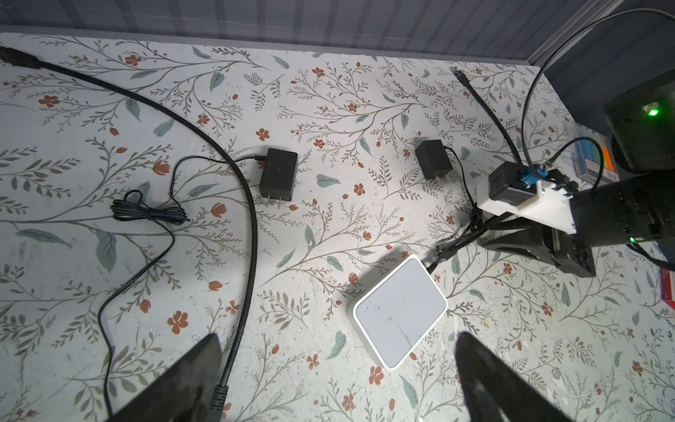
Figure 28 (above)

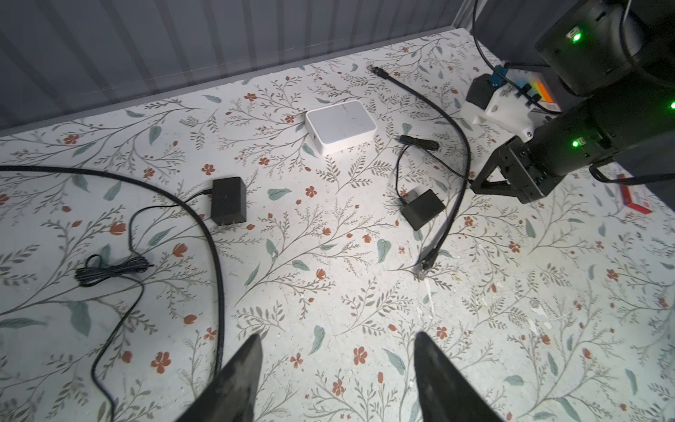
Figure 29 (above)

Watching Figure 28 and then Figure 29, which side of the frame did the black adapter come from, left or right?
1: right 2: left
1
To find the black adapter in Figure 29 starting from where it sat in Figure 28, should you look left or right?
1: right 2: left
2
